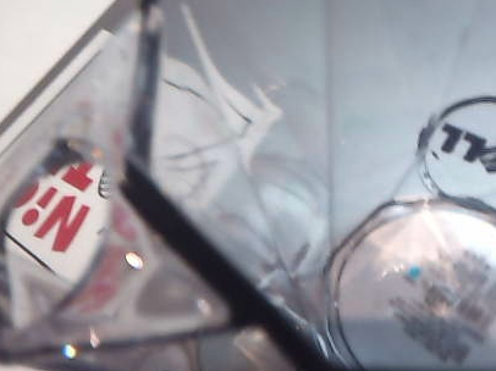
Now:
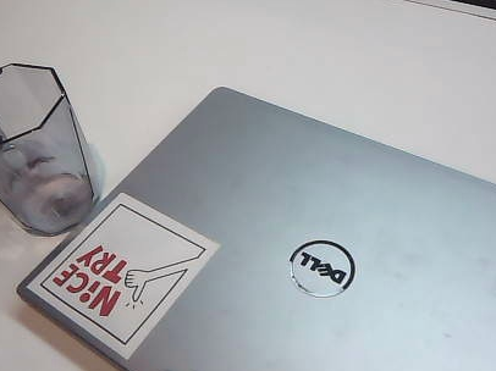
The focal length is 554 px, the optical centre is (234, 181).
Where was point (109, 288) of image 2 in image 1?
[71, 203]
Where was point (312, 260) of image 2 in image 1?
[466, 140]
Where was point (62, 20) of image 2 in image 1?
out of view
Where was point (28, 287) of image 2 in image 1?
out of view
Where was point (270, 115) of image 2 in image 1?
out of view
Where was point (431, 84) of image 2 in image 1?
out of view
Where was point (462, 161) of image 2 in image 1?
out of view
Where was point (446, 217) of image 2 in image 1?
out of view
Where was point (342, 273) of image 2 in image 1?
out of view
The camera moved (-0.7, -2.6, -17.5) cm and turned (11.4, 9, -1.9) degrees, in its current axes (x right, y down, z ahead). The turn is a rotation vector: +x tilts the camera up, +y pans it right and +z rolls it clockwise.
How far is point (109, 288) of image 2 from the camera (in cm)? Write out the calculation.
Match in image 1: (71, 203)
Lens distortion: small
Without the rotation = (71, 203) rotated by (-11.4, -9, 1.9) degrees = (-38, 313)
Parallax in x = -38 - 109 = -147 px
Pixels from centre = -38 - 234 = -272 px
Depth = (focal length × move right - pixels from centre × move ahead) / parallax = (554 × (-0.7) - (-272) × (-17.5)) / (-147) = (-387.8 - 4760) / (-147) = -5147.8 / (-147) = 35.0 cm
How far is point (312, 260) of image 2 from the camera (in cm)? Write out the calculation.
Match in image 1: (466, 140)
Lens distortion: small
Without the rotation = (466, 140) rotated by (-11.4, -9, 1.9) degrees = (370, 256)
Parallax in x = 370 - 312 = 58 px
Pixels from centre = 370 - 234 = 136 px
Depth = (focal length × move right - pixels from centre × move ahead) / parallax = (554 × (-0.7) - 136 × (-17.5)) / 58 = (-387.8 - (-2380)) / 58 = 1992.2 / 58 = 34.3 cm
